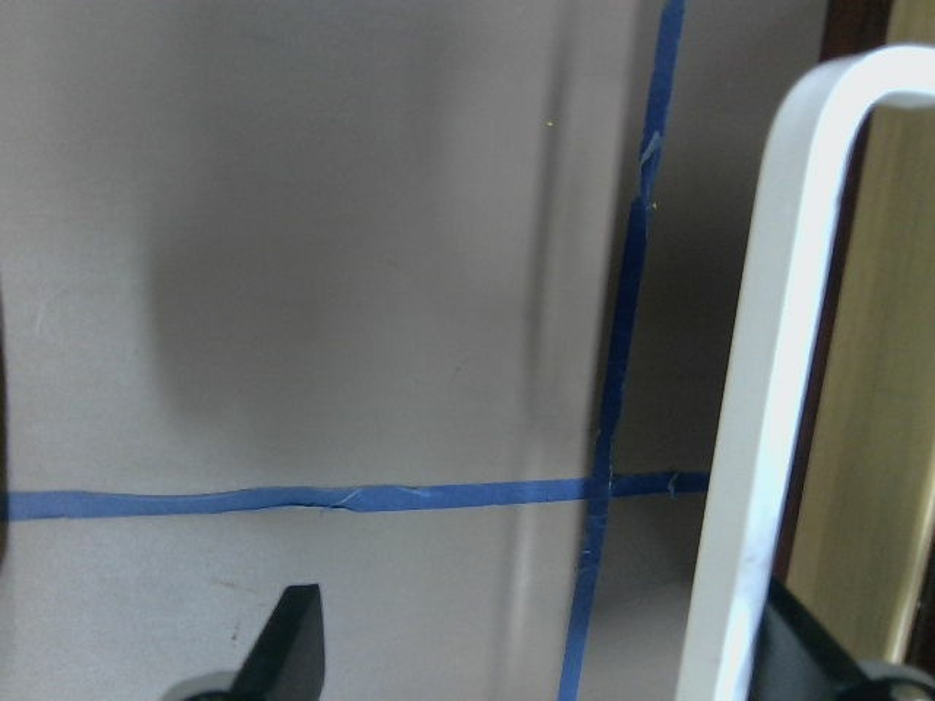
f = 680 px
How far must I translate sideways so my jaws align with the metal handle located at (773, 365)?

4.8 centimeters to the right

